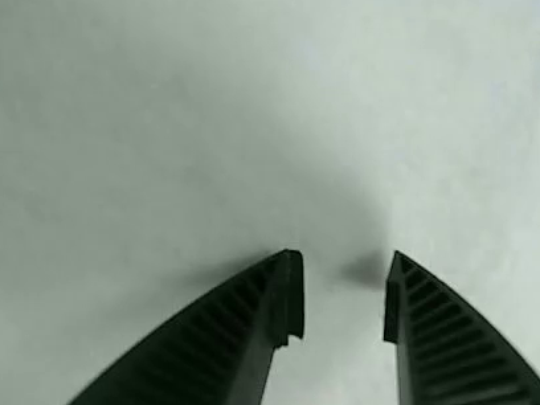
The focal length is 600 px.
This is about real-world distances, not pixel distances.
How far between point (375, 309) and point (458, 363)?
4.1 centimetres

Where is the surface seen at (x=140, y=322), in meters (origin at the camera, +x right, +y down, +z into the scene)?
(-0.027, 0.025, 0.130)

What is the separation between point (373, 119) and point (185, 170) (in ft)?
0.129

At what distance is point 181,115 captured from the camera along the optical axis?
0.118m

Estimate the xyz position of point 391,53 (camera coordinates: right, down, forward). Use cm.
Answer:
(2.4, -3.0, 11.8)

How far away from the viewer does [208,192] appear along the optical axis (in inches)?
4.84

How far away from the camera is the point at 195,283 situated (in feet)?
0.421

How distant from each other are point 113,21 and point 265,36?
1.11 inches

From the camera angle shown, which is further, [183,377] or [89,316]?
[89,316]

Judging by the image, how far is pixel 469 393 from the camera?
0.087 meters

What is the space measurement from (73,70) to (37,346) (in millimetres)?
57

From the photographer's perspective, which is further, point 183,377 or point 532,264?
point 532,264

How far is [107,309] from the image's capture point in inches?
5.05

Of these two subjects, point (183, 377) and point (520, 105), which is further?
point (520, 105)

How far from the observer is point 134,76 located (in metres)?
0.115

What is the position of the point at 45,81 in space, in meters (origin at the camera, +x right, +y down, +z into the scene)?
(-0.041, -0.023, 0.114)

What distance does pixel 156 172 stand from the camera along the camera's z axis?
0.121 metres

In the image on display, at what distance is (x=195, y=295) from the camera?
129 mm

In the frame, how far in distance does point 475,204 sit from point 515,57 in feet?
0.105

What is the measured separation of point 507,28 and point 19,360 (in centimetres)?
12.1

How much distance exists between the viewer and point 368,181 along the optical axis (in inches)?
4.92
